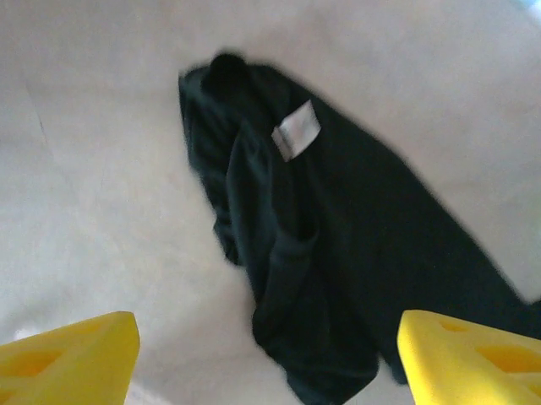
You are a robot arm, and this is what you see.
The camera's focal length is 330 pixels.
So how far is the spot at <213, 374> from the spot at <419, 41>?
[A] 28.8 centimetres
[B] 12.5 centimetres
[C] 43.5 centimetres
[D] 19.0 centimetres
[C] 43.5 centimetres
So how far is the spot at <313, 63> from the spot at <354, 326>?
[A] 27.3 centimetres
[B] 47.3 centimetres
[A] 27.3 centimetres
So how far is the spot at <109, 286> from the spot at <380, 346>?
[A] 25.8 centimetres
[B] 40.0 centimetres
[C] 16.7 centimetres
[A] 25.8 centimetres
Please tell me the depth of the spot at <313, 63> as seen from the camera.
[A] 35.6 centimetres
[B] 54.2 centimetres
[A] 35.6 centimetres
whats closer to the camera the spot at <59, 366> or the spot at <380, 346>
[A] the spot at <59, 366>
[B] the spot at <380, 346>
[A] the spot at <59, 366>
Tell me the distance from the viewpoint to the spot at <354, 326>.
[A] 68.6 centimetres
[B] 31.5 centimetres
[B] 31.5 centimetres
